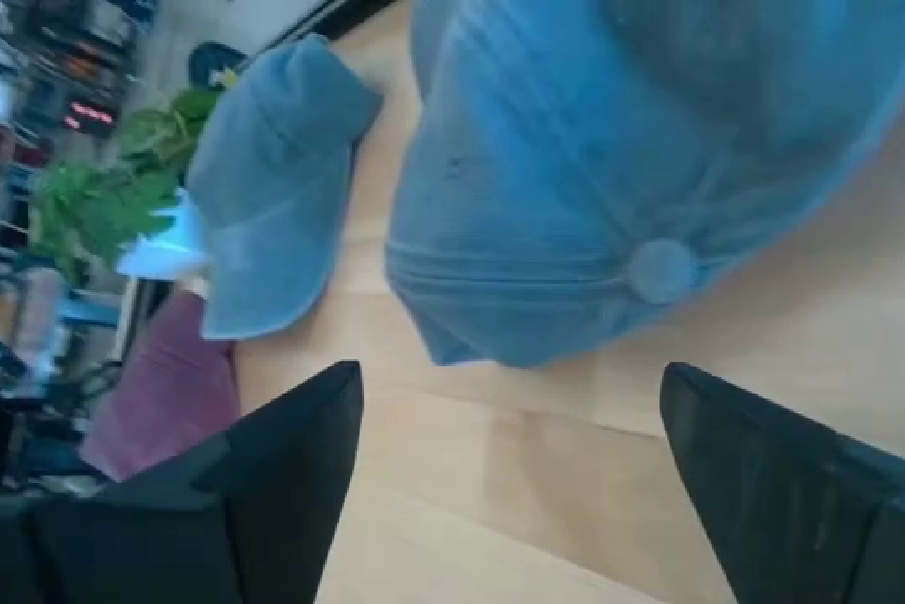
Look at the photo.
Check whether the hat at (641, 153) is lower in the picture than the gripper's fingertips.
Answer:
No.
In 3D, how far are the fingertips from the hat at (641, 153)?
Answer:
Roughly 0.082 m.
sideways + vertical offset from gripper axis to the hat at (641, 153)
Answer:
0.036 m right; 0.042 m up.
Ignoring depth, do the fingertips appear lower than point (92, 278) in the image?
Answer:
Yes.
